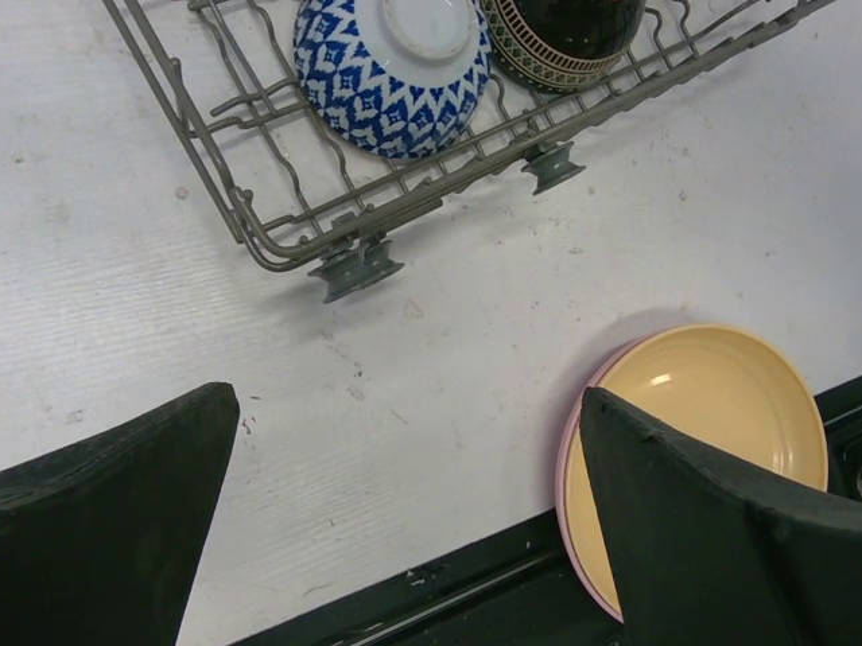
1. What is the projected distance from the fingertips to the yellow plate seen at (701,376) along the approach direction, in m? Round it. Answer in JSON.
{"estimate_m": 0.15}
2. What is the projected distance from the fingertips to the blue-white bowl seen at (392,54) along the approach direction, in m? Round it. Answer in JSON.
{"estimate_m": 0.21}
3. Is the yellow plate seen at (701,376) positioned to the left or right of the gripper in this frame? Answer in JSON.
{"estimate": "right"}
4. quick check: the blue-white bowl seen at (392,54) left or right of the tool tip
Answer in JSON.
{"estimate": "left"}
